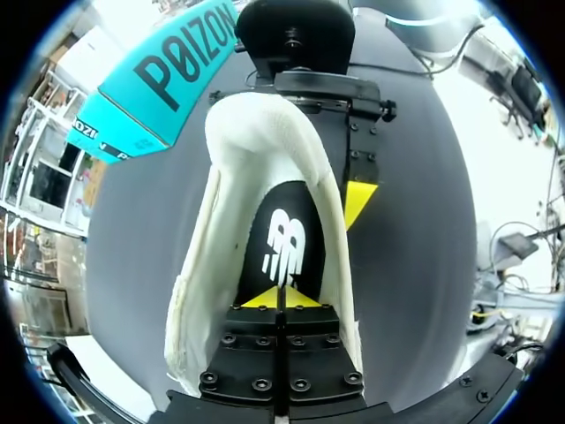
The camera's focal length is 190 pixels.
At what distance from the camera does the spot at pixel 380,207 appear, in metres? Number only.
0.148

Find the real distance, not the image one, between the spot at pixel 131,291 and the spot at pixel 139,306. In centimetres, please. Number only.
2.8

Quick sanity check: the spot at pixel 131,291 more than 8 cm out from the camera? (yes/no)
yes

